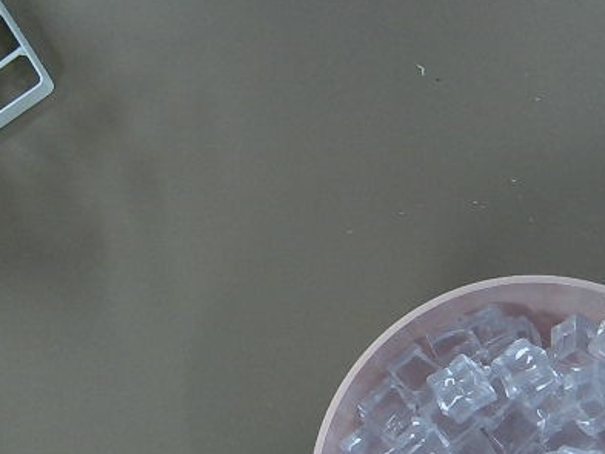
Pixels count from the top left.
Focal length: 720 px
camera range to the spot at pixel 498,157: 41.0 cm
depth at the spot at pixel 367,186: 41.8 cm
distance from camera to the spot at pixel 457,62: 42.0 cm
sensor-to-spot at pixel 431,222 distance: 41.1 cm
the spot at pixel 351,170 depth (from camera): 42.1 cm
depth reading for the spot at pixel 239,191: 42.8 cm
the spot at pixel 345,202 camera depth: 41.9 cm
